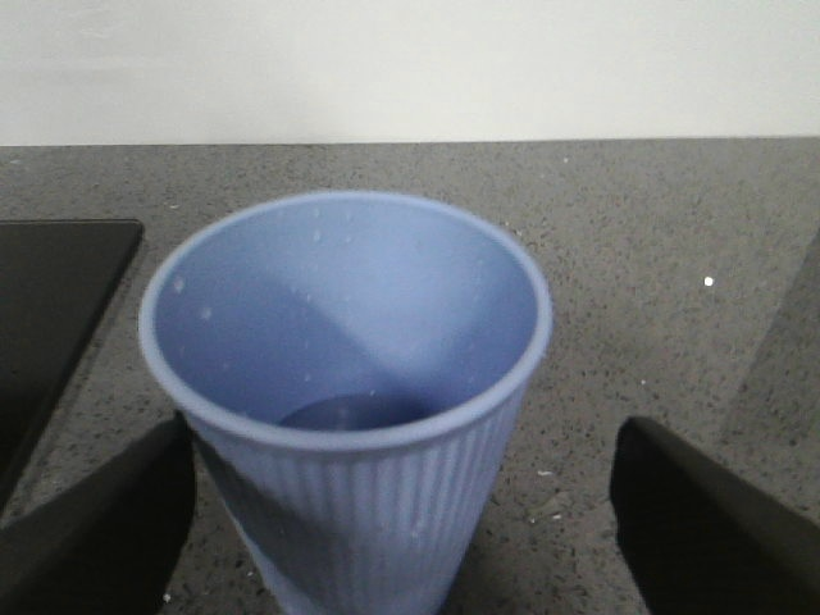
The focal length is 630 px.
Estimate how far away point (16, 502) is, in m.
0.209
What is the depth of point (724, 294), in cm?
31.1
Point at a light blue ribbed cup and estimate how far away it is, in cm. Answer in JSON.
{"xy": [393, 306], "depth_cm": 16.8}
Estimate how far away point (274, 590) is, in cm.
15.2
